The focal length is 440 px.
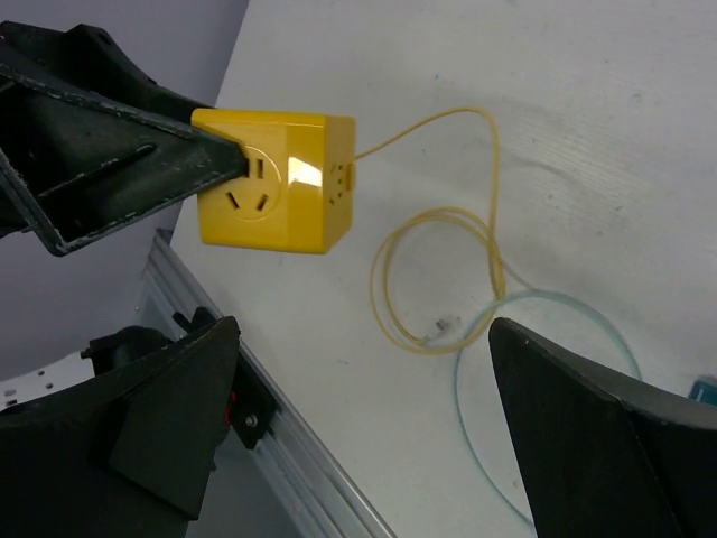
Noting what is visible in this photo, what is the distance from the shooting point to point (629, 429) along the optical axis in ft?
0.23

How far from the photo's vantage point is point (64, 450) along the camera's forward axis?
0.211 feet

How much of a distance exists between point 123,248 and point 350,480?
51.7 centimetres

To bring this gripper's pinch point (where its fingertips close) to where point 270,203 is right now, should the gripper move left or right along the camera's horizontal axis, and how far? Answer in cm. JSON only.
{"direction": "left", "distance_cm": 3.9}

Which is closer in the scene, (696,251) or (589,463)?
(589,463)

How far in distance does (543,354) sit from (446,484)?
0.902 ft

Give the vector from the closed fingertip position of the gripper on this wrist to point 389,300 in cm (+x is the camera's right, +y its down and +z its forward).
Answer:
(2.1, 0.4, 24.0)

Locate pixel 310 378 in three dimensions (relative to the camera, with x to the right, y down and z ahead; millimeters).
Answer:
(-58, 104, 451)

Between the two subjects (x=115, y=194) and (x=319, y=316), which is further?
(x=319, y=316)

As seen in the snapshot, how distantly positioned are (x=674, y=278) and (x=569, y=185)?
8.6 centimetres

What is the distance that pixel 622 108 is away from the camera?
0.904 feet

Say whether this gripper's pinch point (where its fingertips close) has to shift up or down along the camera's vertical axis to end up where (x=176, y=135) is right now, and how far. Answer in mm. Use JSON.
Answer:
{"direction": "up", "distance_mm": 74}

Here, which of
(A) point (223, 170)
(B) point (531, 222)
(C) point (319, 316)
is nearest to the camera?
(A) point (223, 170)

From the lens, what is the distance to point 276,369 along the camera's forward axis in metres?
0.49

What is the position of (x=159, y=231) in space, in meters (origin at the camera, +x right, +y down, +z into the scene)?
(-0.335, -0.072, 0.706)

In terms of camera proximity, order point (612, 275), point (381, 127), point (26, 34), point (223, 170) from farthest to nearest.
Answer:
point (381, 127) → point (612, 275) → point (26, 34) → point (223, 170)

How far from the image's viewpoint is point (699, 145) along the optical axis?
0.814 feet

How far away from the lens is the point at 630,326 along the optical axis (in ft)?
0.87

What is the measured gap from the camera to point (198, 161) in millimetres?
177

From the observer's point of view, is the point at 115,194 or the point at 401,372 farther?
the point at 401,372

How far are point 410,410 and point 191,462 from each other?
277 millimetres

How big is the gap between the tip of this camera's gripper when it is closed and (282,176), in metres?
0.07

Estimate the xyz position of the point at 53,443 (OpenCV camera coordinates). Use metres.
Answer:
(-0.045, 0.024, 0.062)

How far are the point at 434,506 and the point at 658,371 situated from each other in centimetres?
19.5

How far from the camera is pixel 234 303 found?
557mm

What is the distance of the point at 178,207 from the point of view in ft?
2.28

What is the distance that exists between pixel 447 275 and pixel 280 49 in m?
0.36
